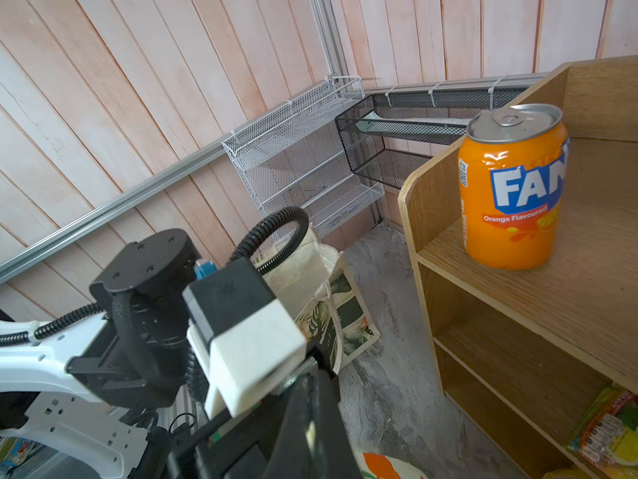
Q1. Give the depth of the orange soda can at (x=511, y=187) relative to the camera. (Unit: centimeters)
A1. 18.7 cm

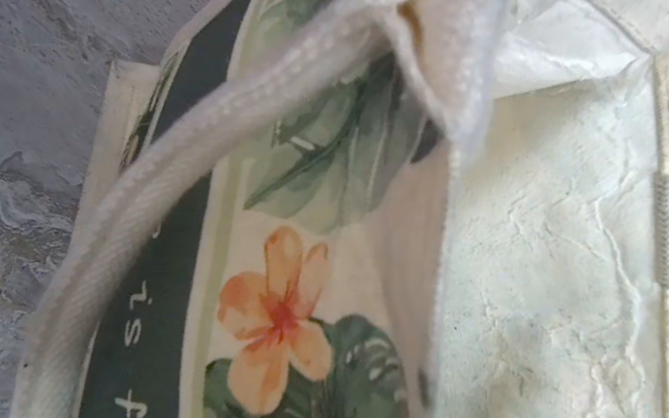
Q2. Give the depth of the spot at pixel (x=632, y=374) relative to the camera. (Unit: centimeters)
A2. 16.4 cm

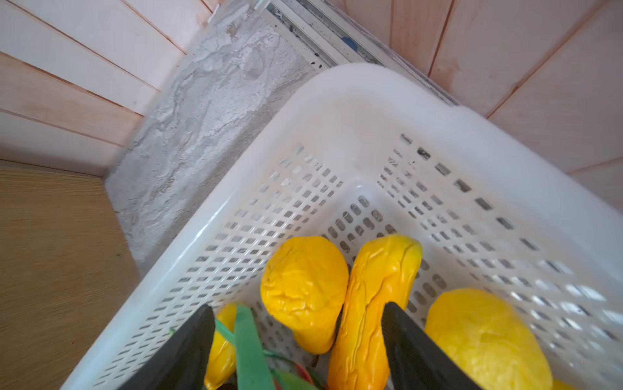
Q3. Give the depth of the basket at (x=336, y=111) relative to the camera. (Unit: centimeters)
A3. 11.8 cm

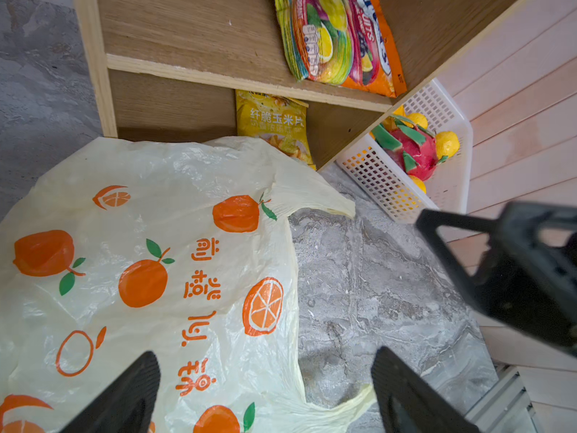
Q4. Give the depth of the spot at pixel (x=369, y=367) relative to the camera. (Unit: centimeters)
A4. 39.0 cm

